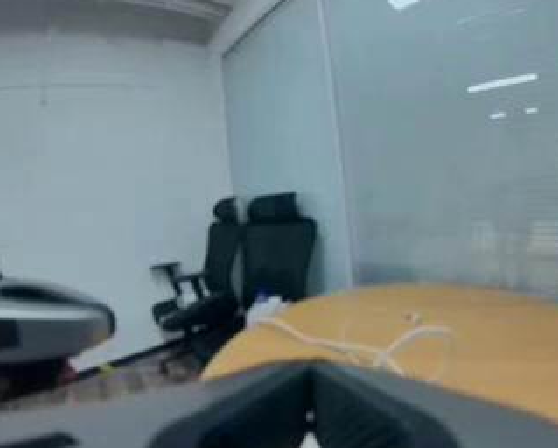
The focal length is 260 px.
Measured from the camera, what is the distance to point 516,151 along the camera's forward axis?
0.631m

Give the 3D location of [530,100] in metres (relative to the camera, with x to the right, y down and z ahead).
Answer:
(0.765, -0.396, 0.564)

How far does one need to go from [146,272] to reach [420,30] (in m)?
2.183

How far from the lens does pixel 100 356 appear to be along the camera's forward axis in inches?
65.67

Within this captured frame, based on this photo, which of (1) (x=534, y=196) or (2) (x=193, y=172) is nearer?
(1) (x=534, y=196)

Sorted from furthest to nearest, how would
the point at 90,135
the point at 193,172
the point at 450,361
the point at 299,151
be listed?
the point at 193,172 → the point at 90,135 → the point at 299,151 → the point at 450,361

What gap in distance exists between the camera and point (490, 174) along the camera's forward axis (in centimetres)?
71.1

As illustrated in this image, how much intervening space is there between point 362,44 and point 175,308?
196.2cm

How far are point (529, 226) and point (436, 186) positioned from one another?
35.6cm

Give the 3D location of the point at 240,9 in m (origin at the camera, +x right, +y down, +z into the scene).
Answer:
(-0.322, -1.617, 1.697)

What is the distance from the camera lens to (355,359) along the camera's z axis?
513 mm

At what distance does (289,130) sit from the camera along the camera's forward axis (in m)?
1.497

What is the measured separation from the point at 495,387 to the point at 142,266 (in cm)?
209.1

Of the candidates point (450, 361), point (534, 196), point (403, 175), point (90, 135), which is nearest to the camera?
point (450, 361)

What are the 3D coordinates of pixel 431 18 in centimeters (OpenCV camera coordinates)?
(55.2, -79.0, 75.7)

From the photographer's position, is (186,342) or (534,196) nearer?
(534,196)

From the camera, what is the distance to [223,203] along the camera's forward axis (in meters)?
1.967

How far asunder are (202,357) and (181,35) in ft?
8.002

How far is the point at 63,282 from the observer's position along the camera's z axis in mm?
1559

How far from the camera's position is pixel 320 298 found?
3.052ft

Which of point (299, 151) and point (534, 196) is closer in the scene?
point (534, 196)

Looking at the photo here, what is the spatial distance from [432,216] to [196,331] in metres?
1.699

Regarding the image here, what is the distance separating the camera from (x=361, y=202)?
1169mm
